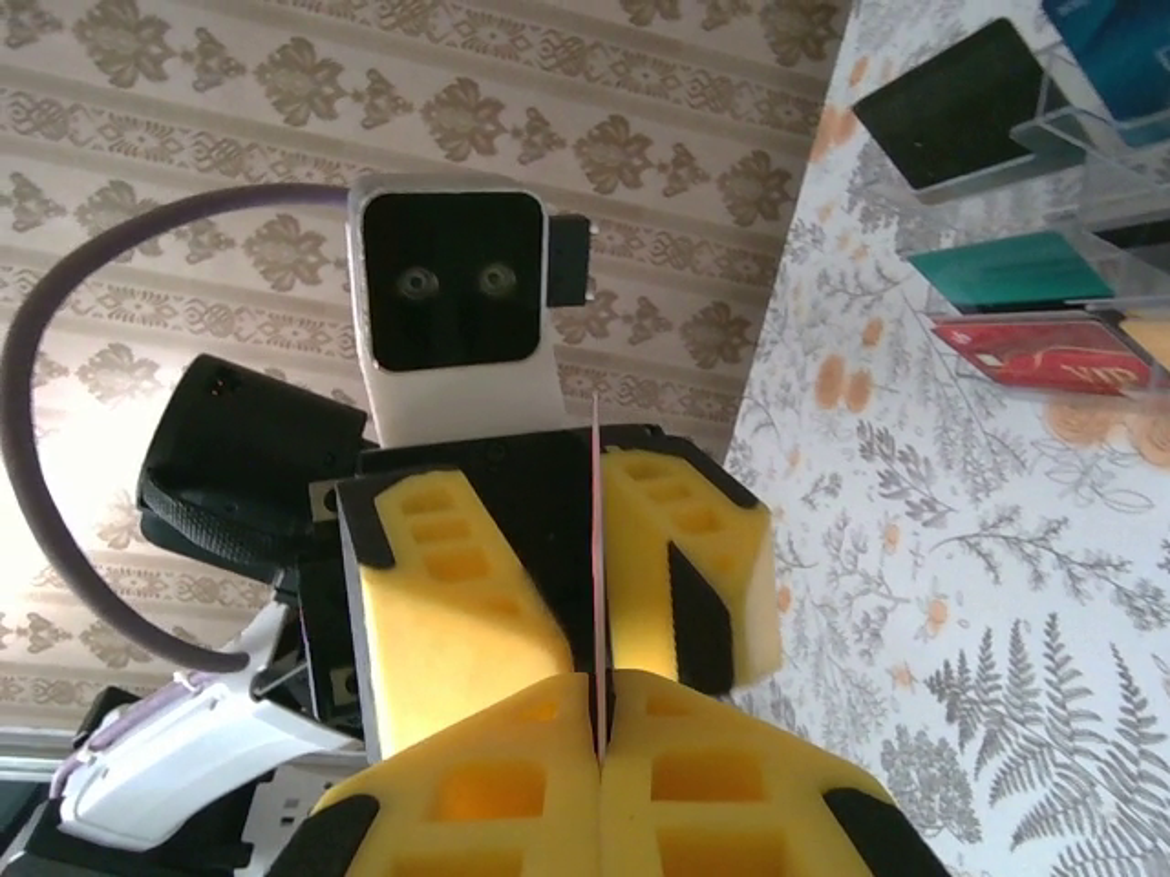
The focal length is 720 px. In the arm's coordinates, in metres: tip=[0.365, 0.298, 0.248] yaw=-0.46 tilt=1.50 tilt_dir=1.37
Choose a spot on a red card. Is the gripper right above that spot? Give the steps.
Red card: at (1046, 348)
Going straight down, the gripper lands: right of the picture
Offset right in the picture ≈ -0.014 m
Offset up in the picture ≈ 0.179 m
Picture right, in the arm's axes = (cos(yaw), sin(yaw)) = (cos(-0.46), sin(-0.46)) = (0.896, -0.444)
Picture up, in the arm's axes = (-sin(yaw), cos(yaw)) = (0.444, 0.896)
Move = offset right * picture right + offset up * picture up = -0.014 * (0.896, -0.444) + 0.179 * (0.444, 0.896) = (0.067, 0.167) m
Target = tip + move = (0.365, 0.298) + (0.067, 0.167) = (0.432, 0.465) m
Length of the move = sqrt(0.067^2 + 0.167^2) = 0.180 m
Lined up (within 0.02 m)? 0.180 >= 0.02, so no
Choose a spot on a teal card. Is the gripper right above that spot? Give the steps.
Teal card: at (1015, 274)
Going straight down, the gripper lands: right of the picture
Offset right in the picture ≈ 0.003 m
Offset up in the picture ≈ 0.199 m
Picture right, in the arm's axes = (cos(yaw), sin(yaw)) = (cos(-0.46), sin(-0.46)) = (0.896, -0.444)
Picture up, in the arm's axes = (-sin(yaw), cos(yaw)) = (0.444, 0.896)
Move = offset right * picture right + offset up * picture up = 0.003 * (0.896, -0.444) + 0.199 * (0.444, 0.896) = (0.091, 0.177) m
Target = tip + move = (0.365, 0.298) + (0.091, 0.177) = (0.456, 0.475) m
Length of the move = sqrt(0.091^2 + 0.177^2) = 0.199 m
Lined up (within 0.02 m)? 0.199 >= 0.02, so no
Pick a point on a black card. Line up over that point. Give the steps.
Black card: at (951, 106)
Going straight down, the gripper lands: right of the picture
Offset right in the picture ≈ 0.048 m, after correcting for the viewing angle (in raw pixels, the point is left of the landing spot)
Offset up in the picture ≈ 0.223 m
Picture right, in the arm's axes = (cos(yaw), sin(yaw)) = (cos(-0.46), sin(-0.46)) = (0.896, -0.444)
Picture up, in the arm's axes = (-sin(yaw), cos(yaw)) = (0.444, 0.896)
Move = offset right * picture right + offset up * picture up = 0.048 * (0.896, -0.444) + 0.223 * (0.444, 0.896) = (0.142, 0.178) m
Target = tip + move = (0.365, 0.298) + (0.142, 0.178) = (0.507, 0.476) m
Length of the move = sqrt(0.142^2 + 0.178^2) = 0.228 m
Lined up already (within 0.02 m)? 0.228 >= 0.02, so no
